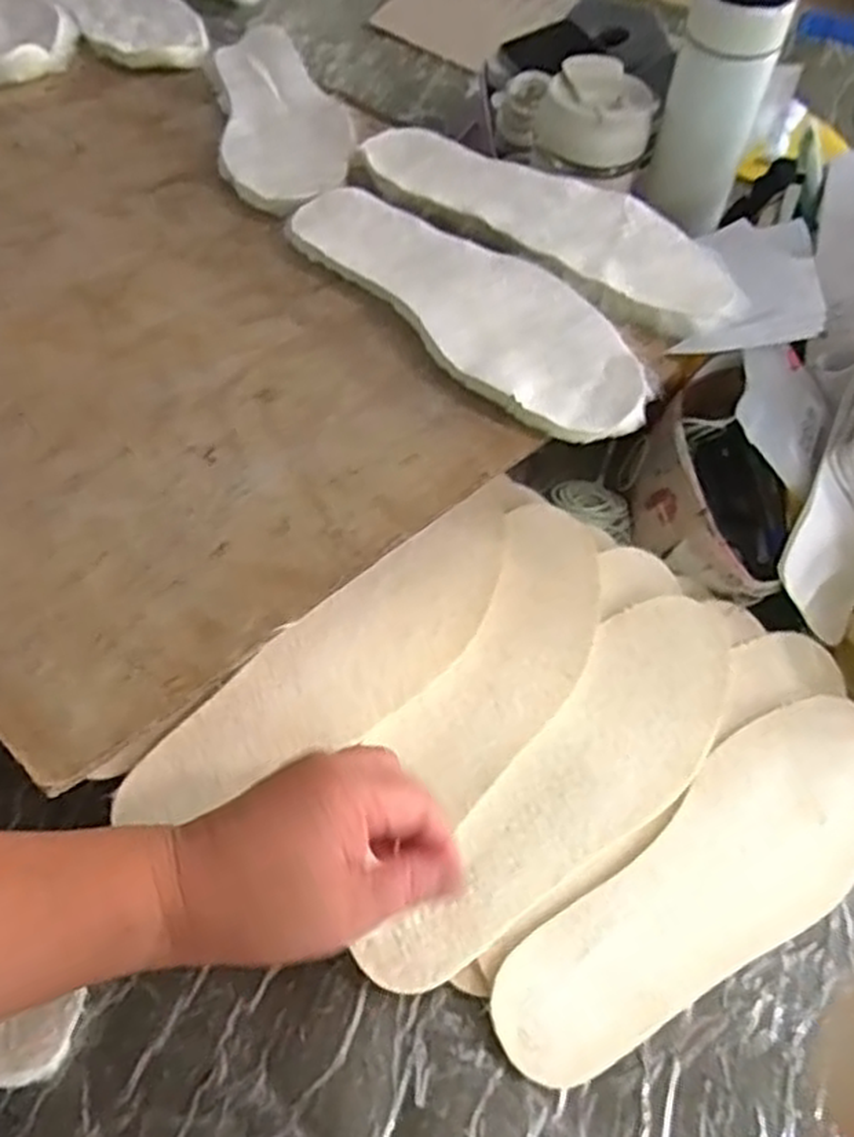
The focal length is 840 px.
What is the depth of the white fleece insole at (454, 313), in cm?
50.6
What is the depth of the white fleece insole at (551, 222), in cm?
55.0
